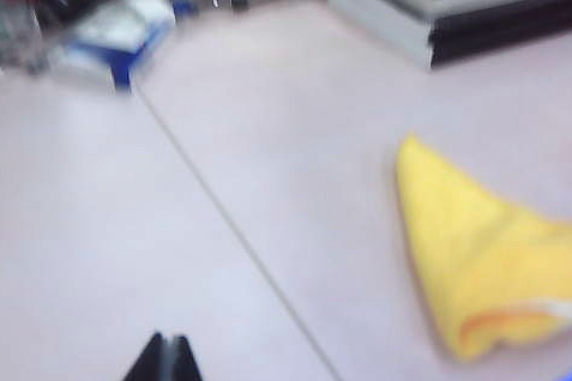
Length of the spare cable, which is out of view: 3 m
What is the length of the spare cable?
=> 3 m
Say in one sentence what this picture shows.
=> A blurry view of a pale tabletop with a yellow cloth-like item on the right and a few other objects along the top edge.
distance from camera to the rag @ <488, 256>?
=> Around 15 inches
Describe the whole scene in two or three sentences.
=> The blurry photo looks down on a pale, slightly pinkish surface crossed by a thin diagonal line. A folded yellow item that looks like cloth lies on the right, while a blue and white object sits at the upper left and a dark and light-grey object at the upper right. Dark tips, probably the gripper's, poke in at the bottom edge.
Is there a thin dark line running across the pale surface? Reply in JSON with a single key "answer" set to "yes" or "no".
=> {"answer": "yes"}
